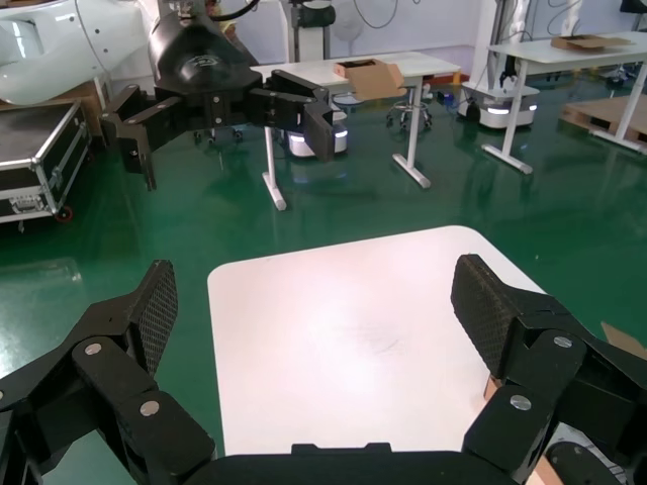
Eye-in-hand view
From where the picture was taken, the surface at (19, 143) is about 229 cm away.
From where the picture was taken, the surface at (586, 232) is about 243 cm away.
From where the picture was taken, the surface at (318, 230) is about 244 cm away.
From where the picture was taken, the surface at (45, 173) is about 217 cm away.
